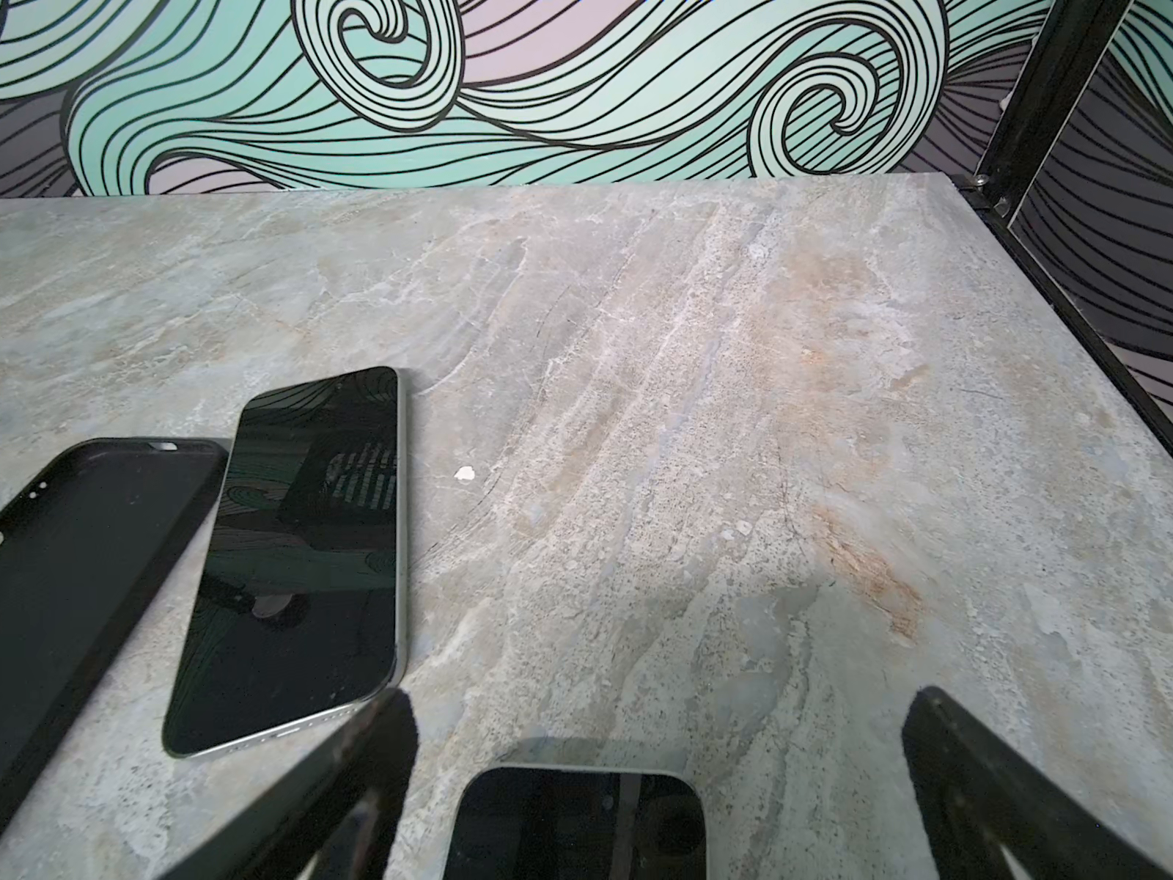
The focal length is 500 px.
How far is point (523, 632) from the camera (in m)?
0.177
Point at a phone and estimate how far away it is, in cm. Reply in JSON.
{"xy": [295, 636], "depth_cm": 17.1}
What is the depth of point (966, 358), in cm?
25.9
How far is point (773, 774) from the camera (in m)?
0.151
